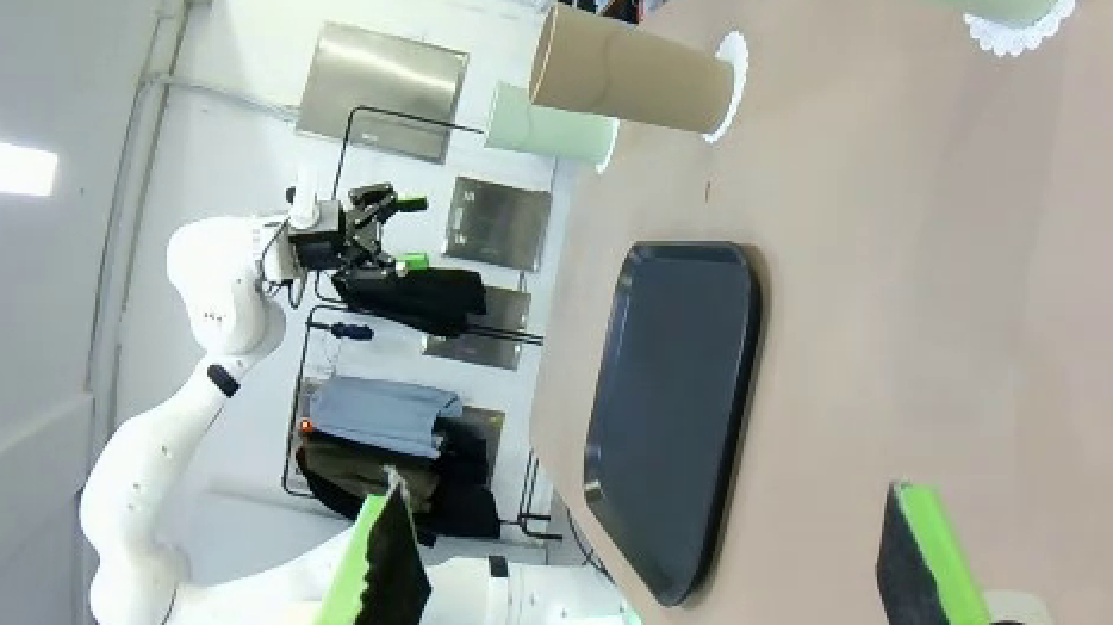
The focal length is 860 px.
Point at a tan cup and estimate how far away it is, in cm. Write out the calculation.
Position in the image: (597, 65)
Opposite edges: (623, 118), (644, 32)
Size in pixels = sqrt((644 - 623)**2 + (118 - 32)**2) = 89 px
Physical size ~ 7.1 cm
Depth = focal length * physical size / size in pixels = 860 * 7.1 / 89 = 68.6 cm
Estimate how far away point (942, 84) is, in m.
0.405
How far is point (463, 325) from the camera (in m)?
4.189
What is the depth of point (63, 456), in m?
3.481
